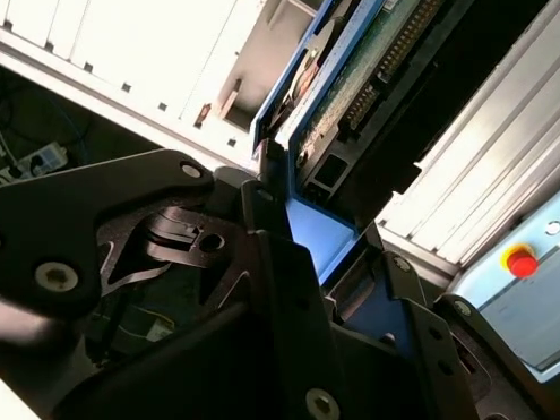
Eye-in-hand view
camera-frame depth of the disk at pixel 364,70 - 0.126 meters
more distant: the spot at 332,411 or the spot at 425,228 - The spot at 425,228
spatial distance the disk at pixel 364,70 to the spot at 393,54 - 0.010 meters
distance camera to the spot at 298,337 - 0.076 meters
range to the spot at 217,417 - 0.065 meters
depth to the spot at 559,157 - 0.492 meters
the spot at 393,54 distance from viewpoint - 0.118 meters
